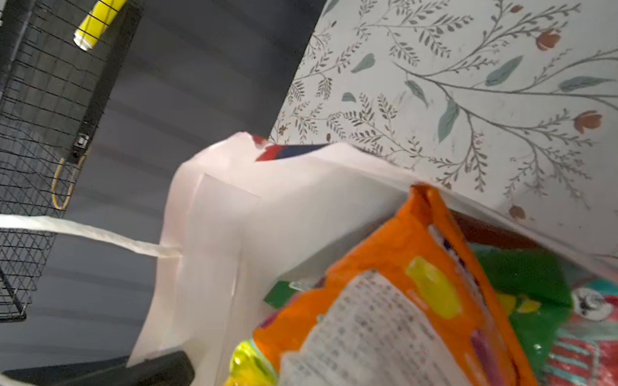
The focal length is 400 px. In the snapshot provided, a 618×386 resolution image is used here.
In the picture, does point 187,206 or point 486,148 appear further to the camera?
point 486,148

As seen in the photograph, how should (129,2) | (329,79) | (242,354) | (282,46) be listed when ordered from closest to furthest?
1. (242,354)
2. (129,2)
3. (329,79)
4. (282,46)

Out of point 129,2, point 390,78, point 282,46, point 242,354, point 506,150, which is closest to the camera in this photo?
point 242,354

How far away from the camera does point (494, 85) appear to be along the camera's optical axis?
0.391 metres

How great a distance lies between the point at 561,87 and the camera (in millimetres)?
359

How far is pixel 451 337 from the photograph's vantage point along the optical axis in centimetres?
12.7

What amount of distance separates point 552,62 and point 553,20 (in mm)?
34

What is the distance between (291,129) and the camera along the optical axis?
1.790 ft

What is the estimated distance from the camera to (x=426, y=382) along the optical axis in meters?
0.113

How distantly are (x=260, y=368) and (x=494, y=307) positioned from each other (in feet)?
0.299

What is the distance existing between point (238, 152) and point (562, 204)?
273mm

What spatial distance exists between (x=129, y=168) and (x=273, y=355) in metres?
0.461

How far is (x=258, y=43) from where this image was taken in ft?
1.836

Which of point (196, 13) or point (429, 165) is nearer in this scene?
point (429, 165)

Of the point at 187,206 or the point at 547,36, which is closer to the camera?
the point at 187,206

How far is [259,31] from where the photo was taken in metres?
0.555

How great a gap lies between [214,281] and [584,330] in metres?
0.133

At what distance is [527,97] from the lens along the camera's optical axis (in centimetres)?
37.2

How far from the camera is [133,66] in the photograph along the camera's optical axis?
457 millimetres

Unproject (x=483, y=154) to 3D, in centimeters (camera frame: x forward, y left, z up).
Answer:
(38.1, -13.9, 3.0)

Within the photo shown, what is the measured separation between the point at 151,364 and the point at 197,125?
420 millimetres

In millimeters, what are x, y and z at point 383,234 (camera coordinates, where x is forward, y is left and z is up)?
(133, -21, -12)

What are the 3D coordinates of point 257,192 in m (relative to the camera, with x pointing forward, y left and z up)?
(0.161, 0.022, 0.000)
